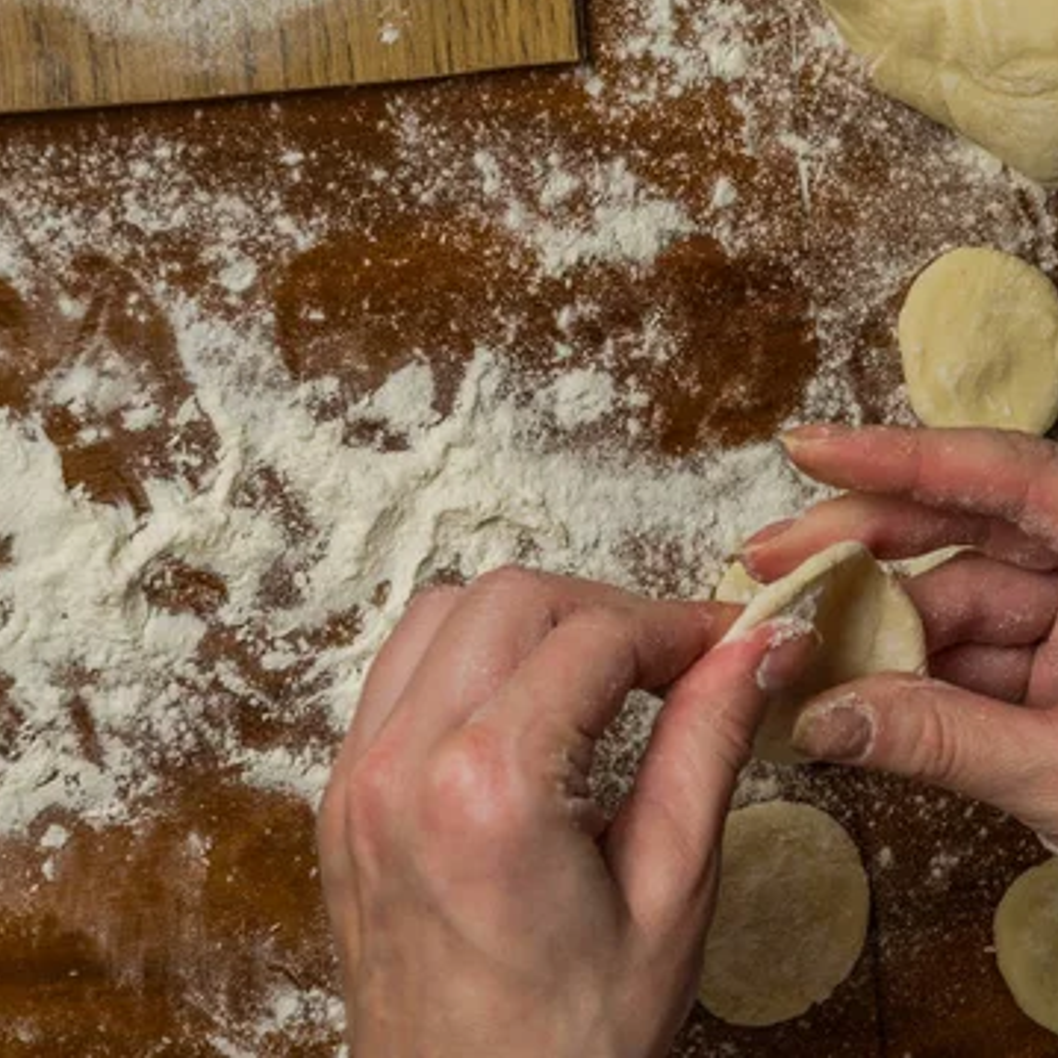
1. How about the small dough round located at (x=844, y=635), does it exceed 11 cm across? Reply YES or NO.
NO
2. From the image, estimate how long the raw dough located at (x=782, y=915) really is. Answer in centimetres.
5.1 cm
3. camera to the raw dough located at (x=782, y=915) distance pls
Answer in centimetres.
60.5 cm
